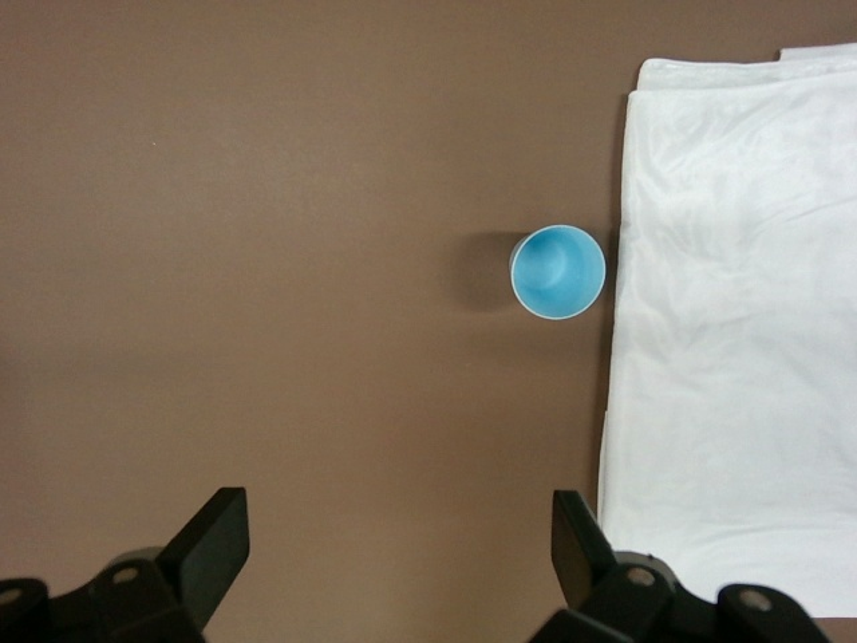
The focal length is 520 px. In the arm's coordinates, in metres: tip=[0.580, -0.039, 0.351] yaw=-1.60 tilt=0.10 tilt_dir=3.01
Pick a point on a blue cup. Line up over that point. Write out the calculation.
Blue cup: pixel (556, 272)
Going straight down, the gripper lands at: (425, 322)
Error right in the picture ~ 0.127 m
Error up in the picture ~ 0.048 m
Picture right, in the arm's axes = (cos(yaw), sin(yaw)) = (cos(-1.60), sin(-1.60)) = (-0.029, -1.000)
Picture up, in the arm's axes = (-sin(yaw), cos(yaw)) = (1.000, -0.029)
Move = error right * picture right + error up * picture up = 0.127 * (-0.029, -1.000) + 0.048 * (1.000, -0.029) = (0.044, -0.128) m
Target = tip + move = (0.580, -0.039) + (0.044, -0.128) = (0.624, -0.167) m
Length of the move = sqrt(0.044**2 + (-0.128)**2) = 0.135 m
Lined up to begin with (within 0.02 m)? 0.135 >= 0.02, so no
